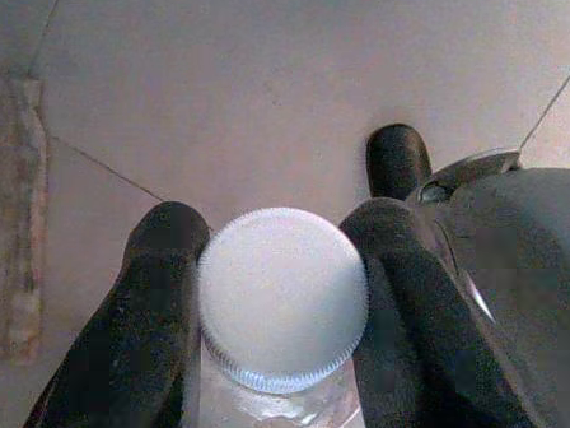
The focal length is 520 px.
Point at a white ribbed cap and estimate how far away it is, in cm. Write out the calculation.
Pixel: (283, 298)
Opposite edges: (283, 208), (283, 392)
Apparent size = 392 - 208 = 184 px
Actual size: about 2.9 cm
Depth = focal length * actual size / apparent size = 520 * 2.9 / 184 = 8.2 cm
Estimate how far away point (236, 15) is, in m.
0.60
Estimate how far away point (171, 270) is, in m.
0.08
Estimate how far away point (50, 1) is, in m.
0.65
